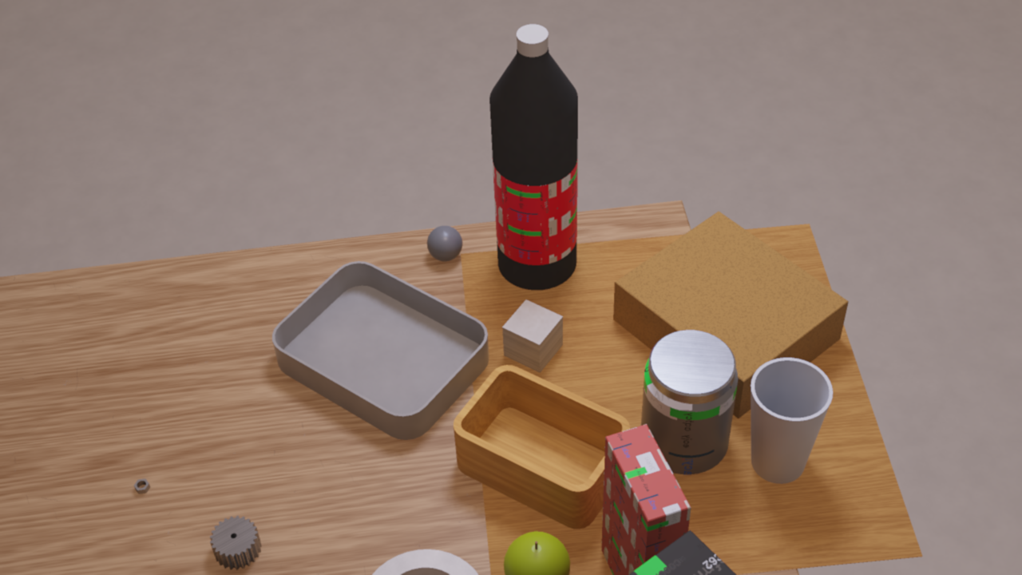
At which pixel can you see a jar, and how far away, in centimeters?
[690,399], 126.1 centimeters

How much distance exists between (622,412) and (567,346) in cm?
10.3

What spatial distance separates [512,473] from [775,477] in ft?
0.83

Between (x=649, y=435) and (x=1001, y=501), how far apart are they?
121.1 cm

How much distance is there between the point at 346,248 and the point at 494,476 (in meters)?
0.37

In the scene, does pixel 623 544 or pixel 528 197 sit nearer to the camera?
pixel 623 544

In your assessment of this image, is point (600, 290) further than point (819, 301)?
Yes

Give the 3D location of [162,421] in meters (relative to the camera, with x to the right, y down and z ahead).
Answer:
(-0.353, 0.136, 1.411)

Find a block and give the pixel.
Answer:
(532, 335)

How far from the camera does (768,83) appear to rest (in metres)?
2.87

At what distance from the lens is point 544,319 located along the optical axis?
4.689 feet

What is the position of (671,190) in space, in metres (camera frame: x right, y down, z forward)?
(0.306, -0.186, 2.664)

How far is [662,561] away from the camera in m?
1.05

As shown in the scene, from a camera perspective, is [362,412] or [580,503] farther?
[362,412]

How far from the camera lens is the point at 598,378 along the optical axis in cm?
143.2

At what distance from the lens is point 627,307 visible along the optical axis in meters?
1.45

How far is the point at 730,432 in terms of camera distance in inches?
52.72

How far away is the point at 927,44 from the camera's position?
2948 millimetres

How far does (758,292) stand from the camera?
1.43m
